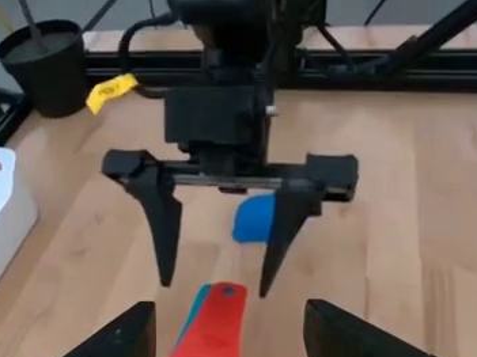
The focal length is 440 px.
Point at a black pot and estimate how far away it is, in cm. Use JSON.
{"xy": [48, 71], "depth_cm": 58.5}
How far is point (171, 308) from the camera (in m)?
0.409
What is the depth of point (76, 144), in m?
0.600
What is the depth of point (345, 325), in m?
0.087
